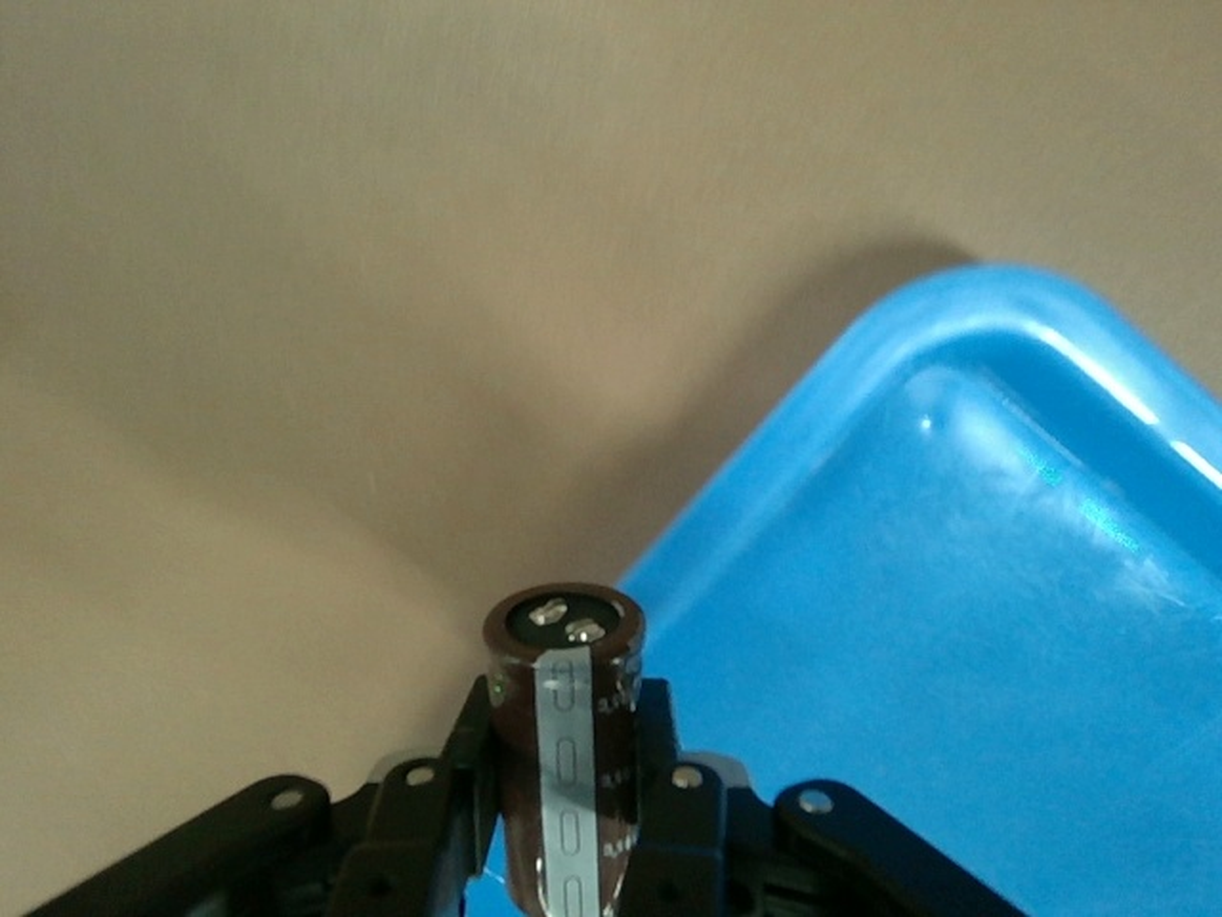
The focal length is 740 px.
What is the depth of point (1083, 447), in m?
0.180
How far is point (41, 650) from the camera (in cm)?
24.6
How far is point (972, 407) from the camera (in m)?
0.183
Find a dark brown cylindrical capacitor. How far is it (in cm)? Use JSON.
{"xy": [562, 640], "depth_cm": 13.1}
